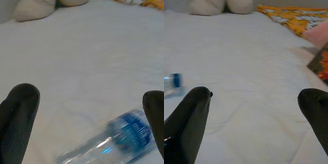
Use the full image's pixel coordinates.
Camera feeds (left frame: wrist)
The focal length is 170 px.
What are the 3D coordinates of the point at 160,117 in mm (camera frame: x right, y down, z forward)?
(40, 18, 86)

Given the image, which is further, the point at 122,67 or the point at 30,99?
the point at 122,67

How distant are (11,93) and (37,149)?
0.780 ft

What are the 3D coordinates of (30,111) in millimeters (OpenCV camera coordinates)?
(-27, 15, 87)

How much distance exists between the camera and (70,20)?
0.84m

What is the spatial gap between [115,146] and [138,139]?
1.60 inches

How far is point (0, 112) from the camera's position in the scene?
0.227 feet

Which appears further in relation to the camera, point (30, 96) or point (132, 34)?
point (132, 34)

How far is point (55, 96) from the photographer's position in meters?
0.40

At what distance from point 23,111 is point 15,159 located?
0.80 inches

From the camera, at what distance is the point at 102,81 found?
431 millimetres

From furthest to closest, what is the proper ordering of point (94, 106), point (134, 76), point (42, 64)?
point (42, 64) → point (134, 76) → point (94, 106)

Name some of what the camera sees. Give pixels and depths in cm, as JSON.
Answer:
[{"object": "bottle", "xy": [112, 148], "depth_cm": 26.7}]

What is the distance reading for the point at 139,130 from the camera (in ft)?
0.78

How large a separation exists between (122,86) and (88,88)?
84mm

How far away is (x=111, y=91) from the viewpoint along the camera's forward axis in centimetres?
39.8

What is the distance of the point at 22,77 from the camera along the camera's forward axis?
19.39 inches

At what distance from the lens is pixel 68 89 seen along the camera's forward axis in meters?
0.42
